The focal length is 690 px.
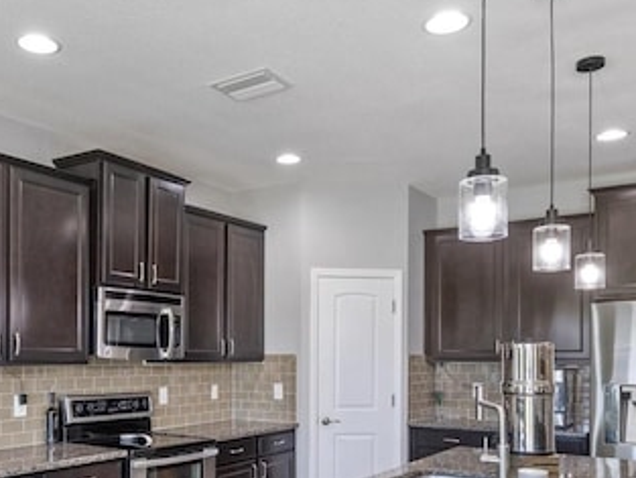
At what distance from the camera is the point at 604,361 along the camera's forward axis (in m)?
4.48

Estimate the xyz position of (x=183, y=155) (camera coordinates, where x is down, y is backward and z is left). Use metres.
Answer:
(-0.55, -4.68, 0.92)

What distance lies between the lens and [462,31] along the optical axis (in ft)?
9.71

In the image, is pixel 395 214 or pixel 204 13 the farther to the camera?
pixel 395 214

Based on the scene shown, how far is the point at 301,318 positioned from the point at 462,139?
1776 mm

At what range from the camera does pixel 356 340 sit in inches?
206

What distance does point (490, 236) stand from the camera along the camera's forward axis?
224 cm

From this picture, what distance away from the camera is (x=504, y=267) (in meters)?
5.42

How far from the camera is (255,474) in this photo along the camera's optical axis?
4.57m

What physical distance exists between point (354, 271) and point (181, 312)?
1524mm

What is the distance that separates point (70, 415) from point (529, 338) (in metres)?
3.35

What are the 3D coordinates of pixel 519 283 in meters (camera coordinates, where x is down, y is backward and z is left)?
(0.36, -5.35, -1.50)

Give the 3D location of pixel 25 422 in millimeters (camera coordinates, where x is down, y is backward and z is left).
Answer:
(1021, -3611, 1640)

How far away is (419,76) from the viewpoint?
3412 mm

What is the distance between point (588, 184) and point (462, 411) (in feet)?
6.51

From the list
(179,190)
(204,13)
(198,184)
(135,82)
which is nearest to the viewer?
(204,13)

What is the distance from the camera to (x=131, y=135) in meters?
4.22

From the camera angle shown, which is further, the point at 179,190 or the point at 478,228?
the point at 179,190

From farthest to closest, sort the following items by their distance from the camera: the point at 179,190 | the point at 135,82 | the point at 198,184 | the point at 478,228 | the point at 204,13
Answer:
the point at 198,184 > the point at 179,190 > the point at 135,82 > the point at 204,13 > the point at 478,228

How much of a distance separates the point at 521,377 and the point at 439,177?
2831 mm

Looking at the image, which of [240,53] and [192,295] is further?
[192,295]

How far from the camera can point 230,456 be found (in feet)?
14.3

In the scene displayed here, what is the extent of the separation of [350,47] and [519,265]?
2.87 metres
